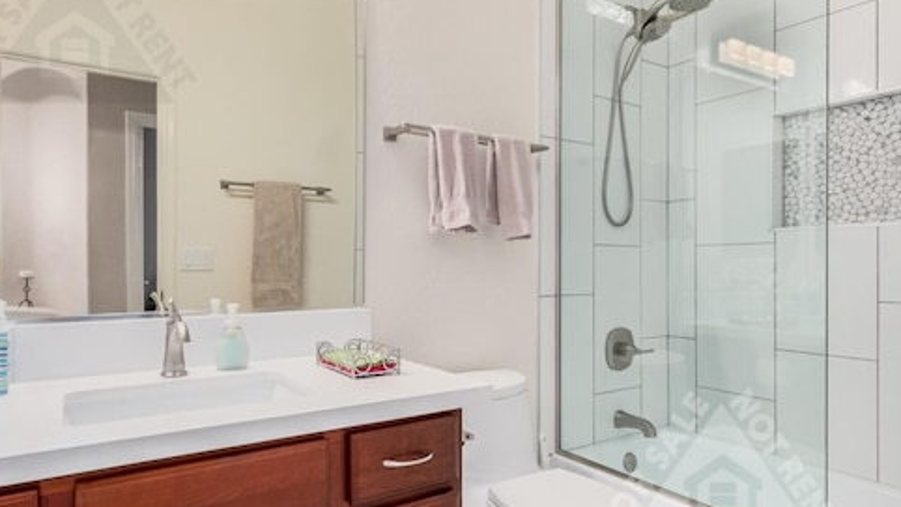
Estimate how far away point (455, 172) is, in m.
1.727
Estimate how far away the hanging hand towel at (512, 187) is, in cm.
182.8
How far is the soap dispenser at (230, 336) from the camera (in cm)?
132.5
